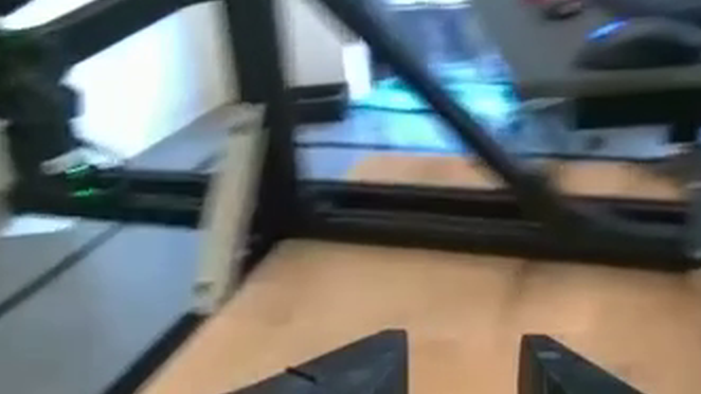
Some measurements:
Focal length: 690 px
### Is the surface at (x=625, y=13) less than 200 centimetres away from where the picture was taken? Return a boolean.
True

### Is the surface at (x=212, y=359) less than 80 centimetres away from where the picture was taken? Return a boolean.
True

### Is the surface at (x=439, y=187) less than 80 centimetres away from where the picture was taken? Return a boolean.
True

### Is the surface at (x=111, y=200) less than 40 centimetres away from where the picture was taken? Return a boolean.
False

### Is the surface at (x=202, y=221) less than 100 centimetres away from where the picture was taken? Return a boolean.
True

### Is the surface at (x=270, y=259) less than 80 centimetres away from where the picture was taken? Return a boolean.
True

